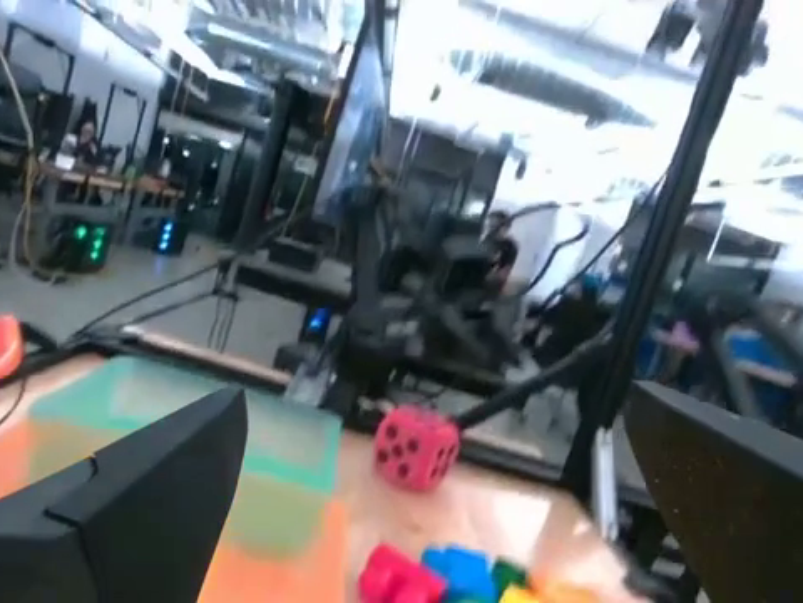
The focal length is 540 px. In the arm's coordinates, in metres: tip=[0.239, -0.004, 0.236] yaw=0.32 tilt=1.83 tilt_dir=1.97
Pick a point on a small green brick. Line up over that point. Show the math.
Small green brick: pixel (509, 575)
Where the gripper would land: below the picture
Offset right in the picture ≈ 0.168 m
Offset up in the picture ≈ 0.349 m
Picture right, in the arm's axes = (cos(yaw), sin(yaw)) = (cos(0.32), sin(0.32)) = (0.949, 0.315)
Picture up, in the arm's axes = (-sin(yaw), cos(yaw)) = (-0.315, 0.949)
Move = offset right × picture right + offset up × picture up = 0.168 × (0.949, 0.315) + 0.349 × (-0.315, 0.949) = (0.049, 0.384) m
Goal = tip + move = (0.239, -0.004) + (0.049, 0.384) = (0.288, 0.380) m
Length of the move = √(0.049² + 0.384²) = 0.387 m
Already lined up (within 0.02 m)? 0.387 ≥ 0.02, so no
